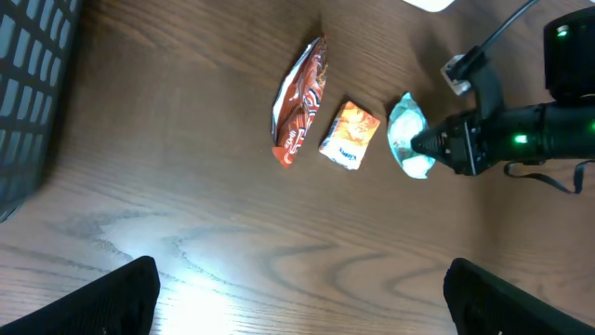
[request] How much distance separates the camera from point (x=503, y=185) (millimeters)?
[reply] 505
[request] Depth of point (x=390, y=106) from the viewer (millimeters)?
[reply] 438
[request] Quick one: depth of point (x=469, y=181) (millimeters)?
[reply] 484
[request] How far off is point (x=258, y=153) from whoever took this picture (millimeters)?
[reply] 384
[request] Depth reading at point (x=137, y=106) (millimeters)?
[reply] 342
[request] So how far is point (x=390, y=106) from point (x=258, y=153) (millimeters)?
[reply] 203
